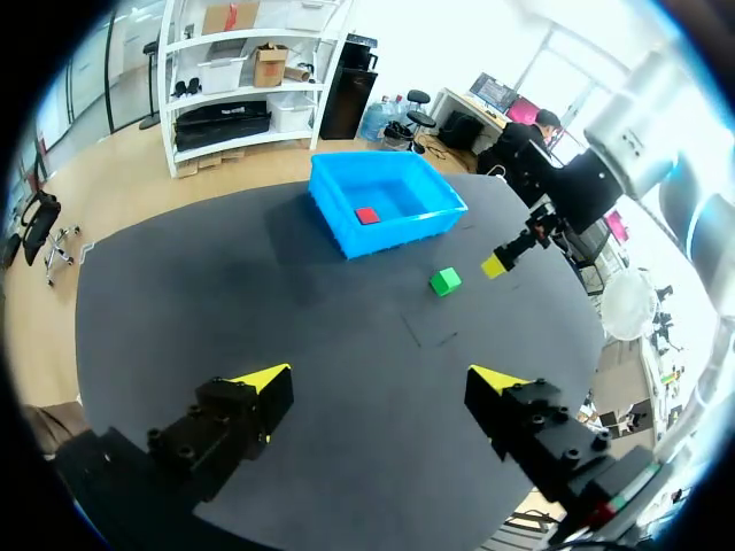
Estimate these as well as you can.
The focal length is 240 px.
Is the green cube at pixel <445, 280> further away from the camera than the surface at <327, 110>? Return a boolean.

false

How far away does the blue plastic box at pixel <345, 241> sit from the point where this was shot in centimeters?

approx. 32.2 cm

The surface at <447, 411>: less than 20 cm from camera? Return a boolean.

false

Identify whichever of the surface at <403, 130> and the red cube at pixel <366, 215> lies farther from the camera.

the surface at <403, 130>

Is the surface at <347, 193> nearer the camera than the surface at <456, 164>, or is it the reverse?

the surface at <347, 193>

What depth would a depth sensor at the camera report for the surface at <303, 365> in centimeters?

approx. 24.6 cm

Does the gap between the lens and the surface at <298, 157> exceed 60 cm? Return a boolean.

true

